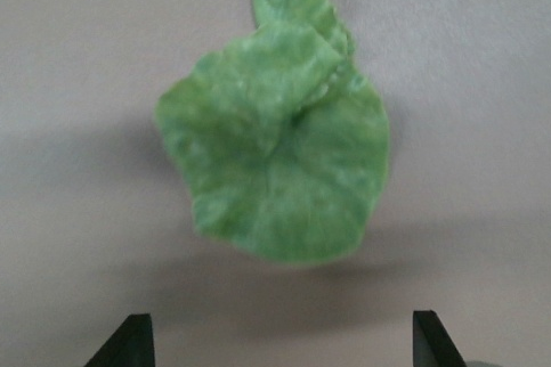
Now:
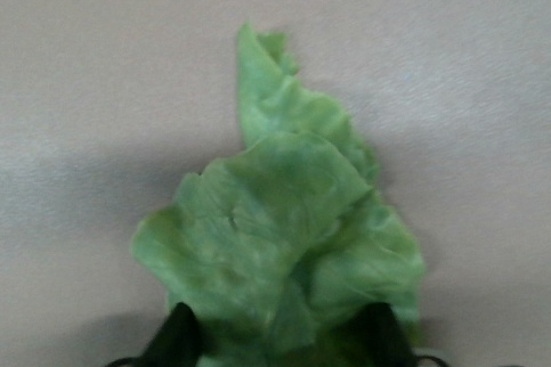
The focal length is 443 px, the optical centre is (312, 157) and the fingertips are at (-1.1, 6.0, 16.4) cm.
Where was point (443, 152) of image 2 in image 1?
[411, 37]
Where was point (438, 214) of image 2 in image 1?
[403, 82]
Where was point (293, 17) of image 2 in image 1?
out of view
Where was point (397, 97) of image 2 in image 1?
out of view
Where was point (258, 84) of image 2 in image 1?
out of view
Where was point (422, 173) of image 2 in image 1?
[393, 52]
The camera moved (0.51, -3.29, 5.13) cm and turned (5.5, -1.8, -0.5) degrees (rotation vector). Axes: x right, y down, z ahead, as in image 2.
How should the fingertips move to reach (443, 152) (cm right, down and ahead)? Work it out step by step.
In image 1: (411, 37)
Lens distortion: small
Corrected for the turn = (411, 37) rotated by (-5.5, 1.8, 0.5) degrees = (424, 82)
Shift in y = 82 - 152 = -70 px
Pixels from centre = 82 - 157 = -75 px
Depth = (focal length * move down - pixels from centre * move ahead) / shift = (443 * (-3.29) - (-75) * 5.13) / (-70) = (-1457.47 - (-384.75)) / (-70) = -1072.72 / (-70) = 15.3 cm
Right of the camera = (x - centre x) * depth / focal length = (443 - 312) * 15.3 / 443 = 4.5 cm
Down from the camera = (y - centre y) * depth / focal length = (152 - 157) * 15.3 / 443 = -0.2 cm
Offset = (right, down, depth) - fingertips = (4.5, -0.2, 15.3) - (-1.1, 6.0, 16.4) = (5.6, -6.2, -1.1) cm
Is that point where the fingertips would close? no
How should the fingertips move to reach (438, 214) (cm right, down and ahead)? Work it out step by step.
In image 1: (403, 82)
Lens distortion: small
Corrected for the turn = (403, 82) rotated by (-5.5, 1.8, 0.5) degrees = (417, 126)
Shift in y = 126 - 214 = -88 px
Pixels from centre = 126 - 157 = -31 px
Depth = (focal length * move down - pixels from centre * move ahead) / shift = (443 * (-3.29) - (-31) * 5.13) / (-88) = (-1457.47 - (-159.03)) / (-88) = -1298.44 / (-88) = 14.8 cm
Right of the camera = (x - centre x) * depth / focal length = (438 - 312) * 14.8 / 443 = 4.2 cm
Down from the camera = (y - centre y) * depth / focal length = (214 - 157) * 14.8 / 443 = 1.9 cm
Offset = (right, down, depth) - fingertips = (4.2, 1.9, 14.8) - (-1.1, 6.0, 16.4) = (5.3, -4.1, -1.6) cm
Is that point where the fingertips would close? no
